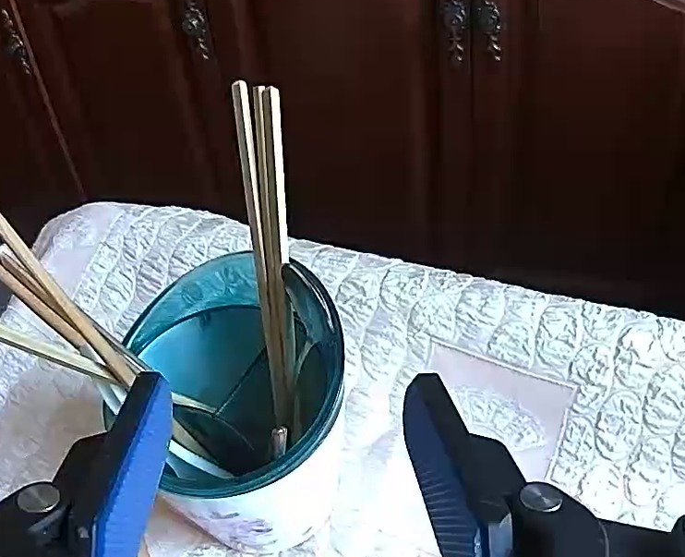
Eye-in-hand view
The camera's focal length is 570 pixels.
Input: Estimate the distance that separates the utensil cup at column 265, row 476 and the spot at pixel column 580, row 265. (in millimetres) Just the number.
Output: 839
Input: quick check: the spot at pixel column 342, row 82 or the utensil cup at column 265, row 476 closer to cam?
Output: utensil cup at column 265, row 476
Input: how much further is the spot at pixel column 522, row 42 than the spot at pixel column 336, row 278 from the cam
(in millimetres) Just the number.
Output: 301
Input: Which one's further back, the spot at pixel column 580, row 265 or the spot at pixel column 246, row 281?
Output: spot at pixel column 580, row 265
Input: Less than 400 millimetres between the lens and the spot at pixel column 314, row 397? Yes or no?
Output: yes
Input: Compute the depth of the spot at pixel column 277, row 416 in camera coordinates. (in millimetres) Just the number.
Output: 289
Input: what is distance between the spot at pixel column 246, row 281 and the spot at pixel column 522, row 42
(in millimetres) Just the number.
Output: 593
